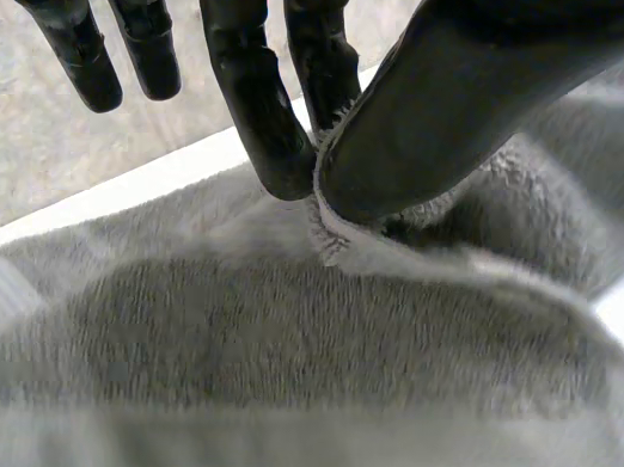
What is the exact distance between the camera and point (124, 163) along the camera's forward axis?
60.8 centimetres

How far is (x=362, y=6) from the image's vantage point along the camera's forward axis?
744 mm

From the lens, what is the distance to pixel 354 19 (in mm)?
741

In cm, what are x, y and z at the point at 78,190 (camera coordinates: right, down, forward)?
(-29.6, -5.5, 58.5)

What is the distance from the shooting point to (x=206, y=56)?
0.632 meters

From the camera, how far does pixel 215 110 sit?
658 millimetres

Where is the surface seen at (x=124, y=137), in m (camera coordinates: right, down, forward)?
(-0.243, -0.124, 0.602)

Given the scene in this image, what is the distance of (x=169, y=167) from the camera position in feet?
1.856

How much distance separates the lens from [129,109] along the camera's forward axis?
59.7 centimetres

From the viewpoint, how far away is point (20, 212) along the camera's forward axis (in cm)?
55.7

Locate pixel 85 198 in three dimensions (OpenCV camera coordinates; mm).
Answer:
(-272, -42, 554)

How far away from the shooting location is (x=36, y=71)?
21.00 inches
